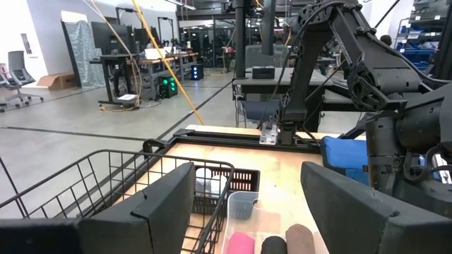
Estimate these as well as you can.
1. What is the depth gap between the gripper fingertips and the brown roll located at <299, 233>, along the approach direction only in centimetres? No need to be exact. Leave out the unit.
16
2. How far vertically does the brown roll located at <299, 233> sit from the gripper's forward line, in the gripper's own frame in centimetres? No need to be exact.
down 20
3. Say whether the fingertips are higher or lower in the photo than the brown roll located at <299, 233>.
Higher
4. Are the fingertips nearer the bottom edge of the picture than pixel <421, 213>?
No
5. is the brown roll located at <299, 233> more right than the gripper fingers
Yes
